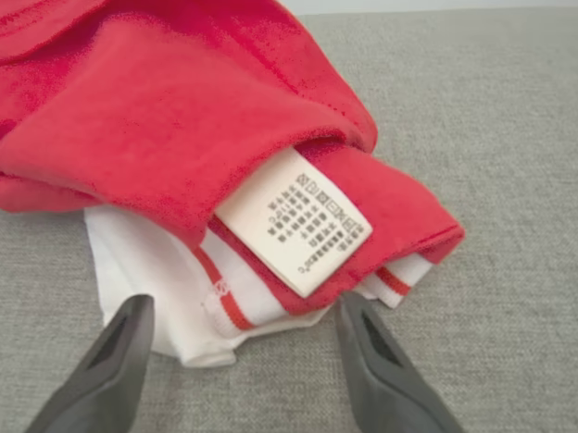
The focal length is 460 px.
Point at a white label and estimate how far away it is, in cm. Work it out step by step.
Location: (293, 222)
Edges: (251, 176), (340, 265)
Apparent size = sqrt((340 - 251)^2 + (265 - 176)^2) = 126 px
Actual size: about 3.0 cm
Depth = focal length * actual size / apparent size = 460 * 3.0 / 126 = 11.0 cm
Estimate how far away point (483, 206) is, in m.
0.157
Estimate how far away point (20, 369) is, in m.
0.127
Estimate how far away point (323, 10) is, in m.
0.485
